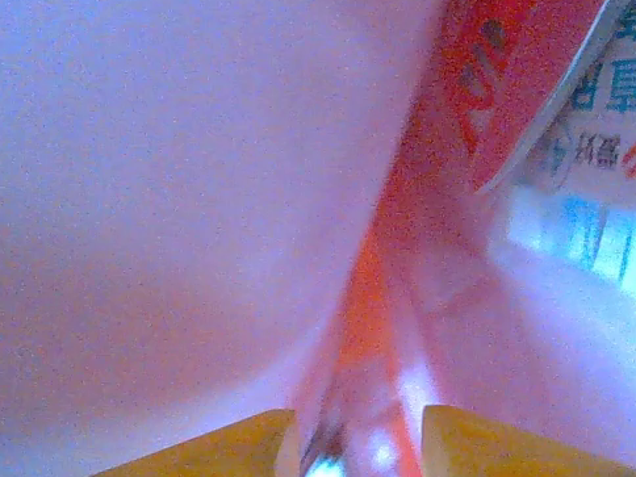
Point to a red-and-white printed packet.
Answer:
(524,41)

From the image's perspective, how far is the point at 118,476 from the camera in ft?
0.227

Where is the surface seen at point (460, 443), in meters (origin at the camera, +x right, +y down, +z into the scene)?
(0.020, 0.029, 0.073)

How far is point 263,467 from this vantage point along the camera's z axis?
6.9 cm

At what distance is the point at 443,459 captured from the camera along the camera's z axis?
71 millimetres

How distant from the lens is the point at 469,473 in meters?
0.065

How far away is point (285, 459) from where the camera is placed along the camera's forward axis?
0.262 ft

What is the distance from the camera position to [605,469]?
0.064 metres

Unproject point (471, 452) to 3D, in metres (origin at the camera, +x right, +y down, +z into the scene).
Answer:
(0.021, 0.030, 0.070)

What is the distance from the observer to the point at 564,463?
67mm

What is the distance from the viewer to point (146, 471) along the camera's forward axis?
2.75 inches
